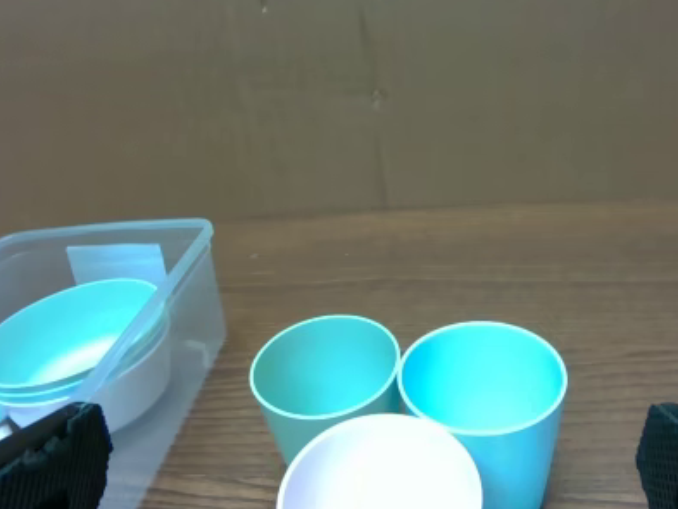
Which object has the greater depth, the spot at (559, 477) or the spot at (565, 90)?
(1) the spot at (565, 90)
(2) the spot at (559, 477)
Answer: (1)
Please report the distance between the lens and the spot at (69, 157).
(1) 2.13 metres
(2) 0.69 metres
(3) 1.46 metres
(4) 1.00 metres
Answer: (2)
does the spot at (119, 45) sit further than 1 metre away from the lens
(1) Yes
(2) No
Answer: (2)
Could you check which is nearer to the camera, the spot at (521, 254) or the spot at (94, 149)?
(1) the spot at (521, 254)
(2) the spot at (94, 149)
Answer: (1)
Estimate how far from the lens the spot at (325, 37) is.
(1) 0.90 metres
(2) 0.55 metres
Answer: (2)
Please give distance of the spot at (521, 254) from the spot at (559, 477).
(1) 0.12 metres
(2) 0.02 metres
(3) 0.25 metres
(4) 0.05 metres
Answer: (3)
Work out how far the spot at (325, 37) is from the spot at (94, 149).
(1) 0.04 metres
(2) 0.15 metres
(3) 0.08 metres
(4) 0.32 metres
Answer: (4)
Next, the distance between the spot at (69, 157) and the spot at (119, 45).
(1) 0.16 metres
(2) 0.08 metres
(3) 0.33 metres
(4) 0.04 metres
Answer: (1)
